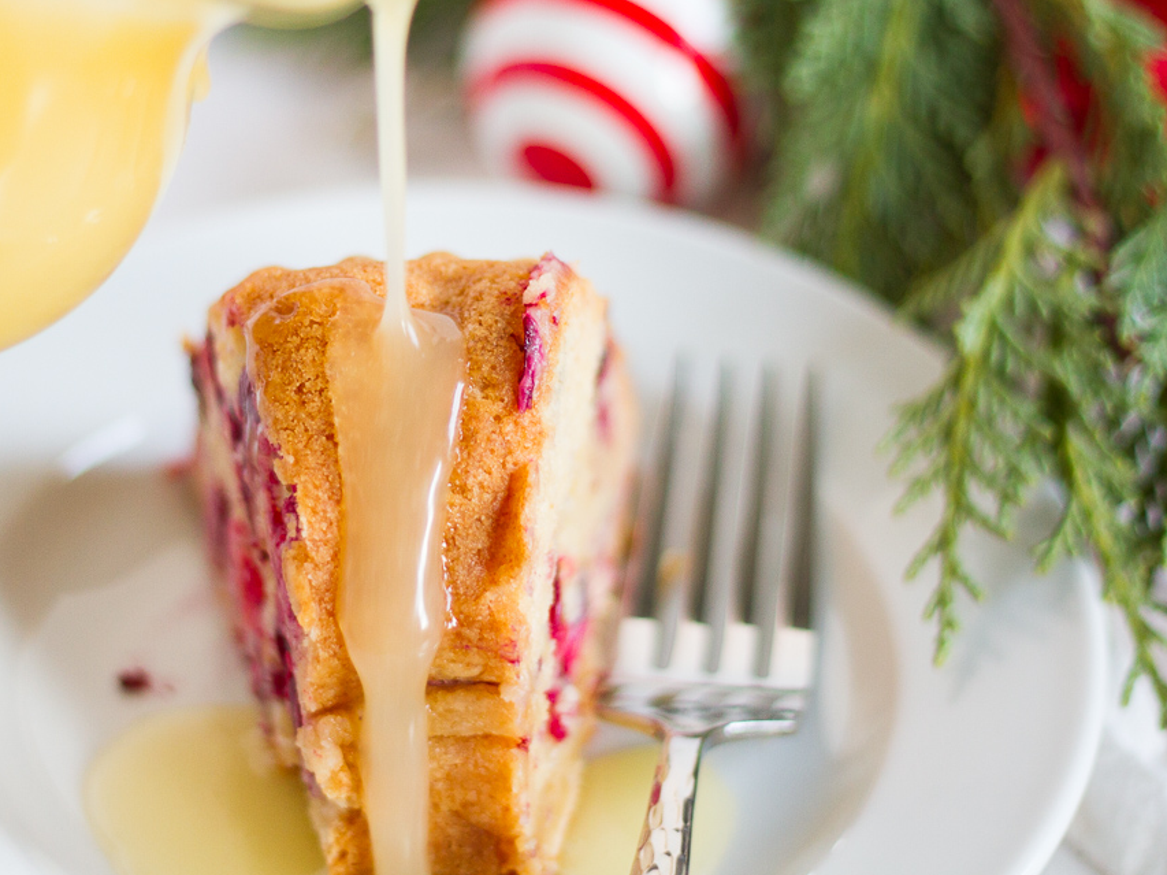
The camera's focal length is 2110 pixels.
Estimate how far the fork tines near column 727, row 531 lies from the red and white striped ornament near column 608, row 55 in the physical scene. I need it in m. 0.101 m
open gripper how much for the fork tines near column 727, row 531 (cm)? 2.5 cm
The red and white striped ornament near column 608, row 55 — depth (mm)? 365 mm
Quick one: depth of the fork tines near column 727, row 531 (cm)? 30.0 cm
